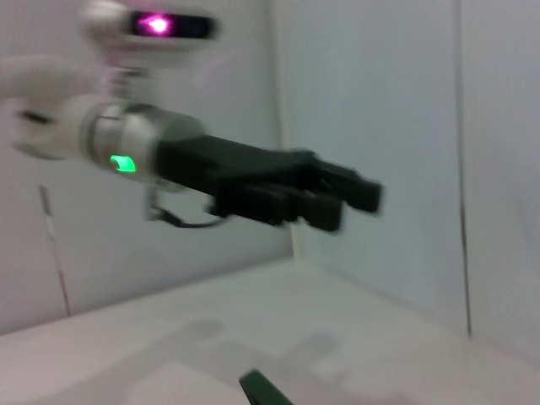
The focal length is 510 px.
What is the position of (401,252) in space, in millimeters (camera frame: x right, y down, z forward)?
(159, 62, 650)

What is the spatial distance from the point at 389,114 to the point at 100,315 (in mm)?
483

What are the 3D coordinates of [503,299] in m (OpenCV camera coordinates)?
(0.232, 0.098, 0.526)

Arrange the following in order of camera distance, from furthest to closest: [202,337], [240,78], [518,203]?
[240,78] > [202,337] > [518,203]

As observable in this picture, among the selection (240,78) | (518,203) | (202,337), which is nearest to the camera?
(518,203)

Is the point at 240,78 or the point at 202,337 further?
the point at 240,78

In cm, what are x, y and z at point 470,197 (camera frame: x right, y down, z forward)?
(20.5, -0.6, 54.2)

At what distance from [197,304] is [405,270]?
30.2 cm

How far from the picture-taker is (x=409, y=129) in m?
0.608

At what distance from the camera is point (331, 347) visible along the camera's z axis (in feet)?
1.937

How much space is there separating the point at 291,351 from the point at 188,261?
29.2 centimetres

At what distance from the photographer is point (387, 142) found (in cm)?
64.6

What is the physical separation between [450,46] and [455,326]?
310mm

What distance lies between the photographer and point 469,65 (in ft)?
1.698

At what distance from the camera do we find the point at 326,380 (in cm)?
51.8

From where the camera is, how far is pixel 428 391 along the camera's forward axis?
49.2 centimetres

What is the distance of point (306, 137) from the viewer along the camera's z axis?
0.811 metres

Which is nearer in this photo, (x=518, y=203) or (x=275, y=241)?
(x=518, y=203)

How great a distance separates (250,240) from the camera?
875mm

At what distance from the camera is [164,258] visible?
799mm

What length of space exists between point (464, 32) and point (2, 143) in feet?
1.949

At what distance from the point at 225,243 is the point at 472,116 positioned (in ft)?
1.507
